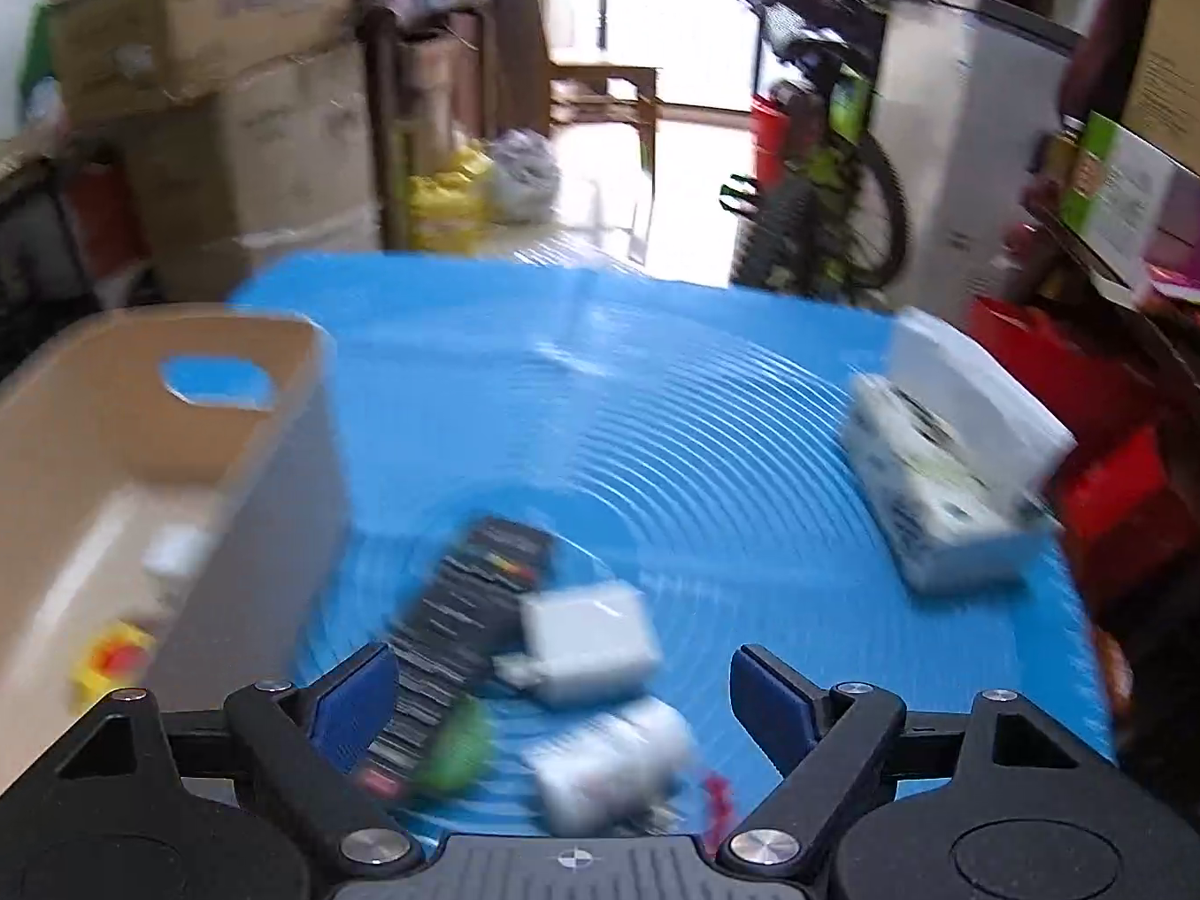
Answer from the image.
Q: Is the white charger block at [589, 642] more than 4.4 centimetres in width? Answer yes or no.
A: Yes.
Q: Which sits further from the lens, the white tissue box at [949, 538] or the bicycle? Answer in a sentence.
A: Seen from the camera, of the bicycle and the white tissue box at [949, 538] the further one is the bicycle.
